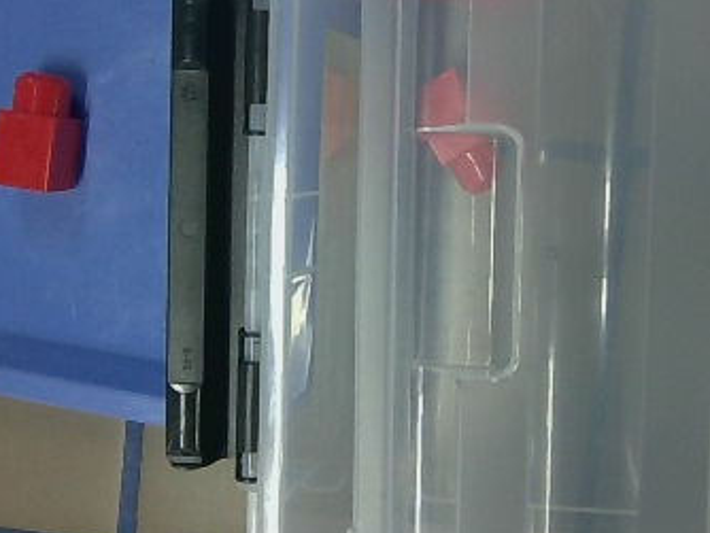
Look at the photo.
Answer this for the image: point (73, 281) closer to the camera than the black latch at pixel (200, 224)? no
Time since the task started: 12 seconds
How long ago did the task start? The task started 12 seconds ago.
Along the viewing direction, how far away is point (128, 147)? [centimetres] 51.1
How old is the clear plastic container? Can't tell from a photo.
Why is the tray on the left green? The tray on the left is blue, not green.
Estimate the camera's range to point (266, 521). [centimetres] 34.7
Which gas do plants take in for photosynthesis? Plants take in carbon dioxide for photosynthesis.
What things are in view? There are two red blocks, a clear plastic container, a blue tray and a black latch or handle with hinges.
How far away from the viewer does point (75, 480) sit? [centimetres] 54.1
